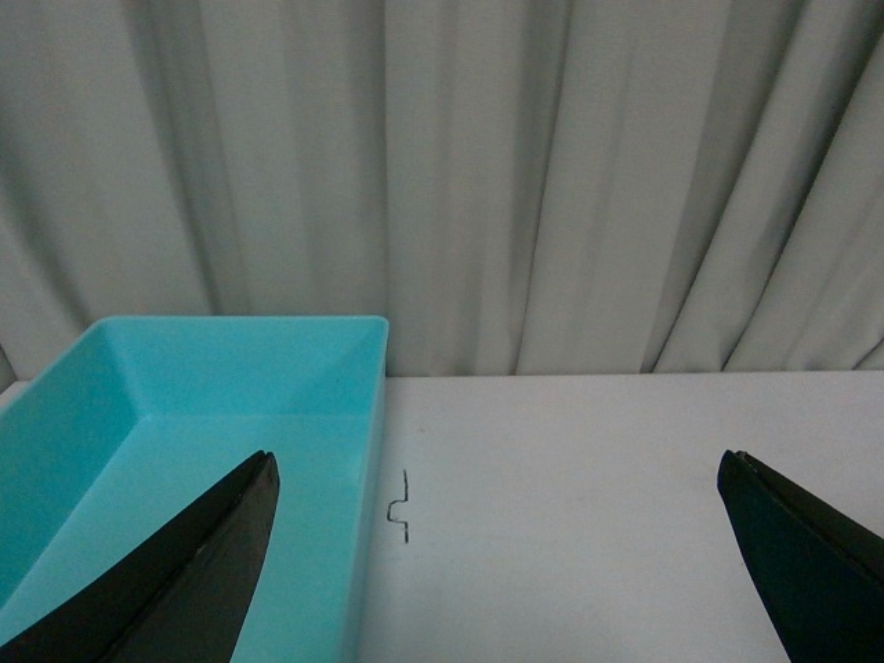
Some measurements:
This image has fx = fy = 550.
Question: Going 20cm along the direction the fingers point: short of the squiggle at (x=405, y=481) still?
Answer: yep

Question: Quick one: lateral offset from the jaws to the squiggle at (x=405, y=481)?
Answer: left by 3.7cm

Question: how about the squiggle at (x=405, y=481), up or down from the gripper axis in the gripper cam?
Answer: down

